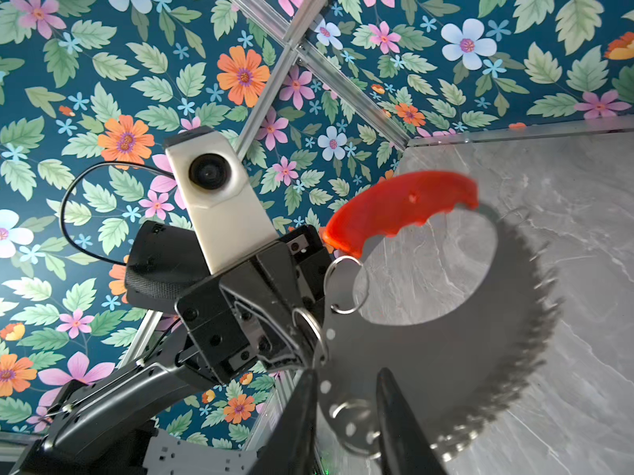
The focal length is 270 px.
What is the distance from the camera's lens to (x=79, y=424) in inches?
11.01

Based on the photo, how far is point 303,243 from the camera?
190 mm

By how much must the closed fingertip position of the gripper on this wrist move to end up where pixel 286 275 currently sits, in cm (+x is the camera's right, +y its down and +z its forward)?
(-2.4, -2.9, 5.3)

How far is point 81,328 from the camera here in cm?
66.0

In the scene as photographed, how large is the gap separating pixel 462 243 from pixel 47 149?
819 mm

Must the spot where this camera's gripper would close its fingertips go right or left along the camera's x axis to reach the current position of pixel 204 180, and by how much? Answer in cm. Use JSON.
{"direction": "left", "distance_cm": 6.9}

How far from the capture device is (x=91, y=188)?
23.73 inches

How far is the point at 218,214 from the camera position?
159 mm

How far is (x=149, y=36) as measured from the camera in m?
0.567

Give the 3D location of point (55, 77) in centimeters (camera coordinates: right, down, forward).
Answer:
(-49.3, -28.3, 54.2)

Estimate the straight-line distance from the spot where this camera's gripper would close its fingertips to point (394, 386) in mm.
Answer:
22

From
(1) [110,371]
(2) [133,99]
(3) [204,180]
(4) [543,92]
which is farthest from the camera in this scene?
(1) [110,371]

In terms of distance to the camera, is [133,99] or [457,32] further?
[133,99]

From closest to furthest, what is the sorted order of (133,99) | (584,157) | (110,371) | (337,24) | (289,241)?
(289,241) < (584,157) < (337,24) < (133,99) < (110,371)

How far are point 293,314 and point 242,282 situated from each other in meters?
0.037

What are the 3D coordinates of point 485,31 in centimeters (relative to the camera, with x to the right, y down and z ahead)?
(24.3, -27.8, 35.9)

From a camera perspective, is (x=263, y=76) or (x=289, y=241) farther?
(x=263, y=76)

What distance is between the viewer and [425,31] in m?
0.415

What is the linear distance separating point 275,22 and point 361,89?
0.244 meters

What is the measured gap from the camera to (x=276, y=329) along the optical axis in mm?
131

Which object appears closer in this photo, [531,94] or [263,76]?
[531,94]

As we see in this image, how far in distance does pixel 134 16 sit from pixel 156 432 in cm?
68.5

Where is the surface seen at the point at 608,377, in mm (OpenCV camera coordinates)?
(309, 140, 260)

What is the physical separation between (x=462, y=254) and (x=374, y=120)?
1.445 ft

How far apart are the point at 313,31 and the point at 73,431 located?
70.7cm

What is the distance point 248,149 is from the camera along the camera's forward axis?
2.235 feet

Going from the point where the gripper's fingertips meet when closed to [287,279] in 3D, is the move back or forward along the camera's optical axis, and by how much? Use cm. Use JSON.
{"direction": "forward", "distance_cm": 5.1}
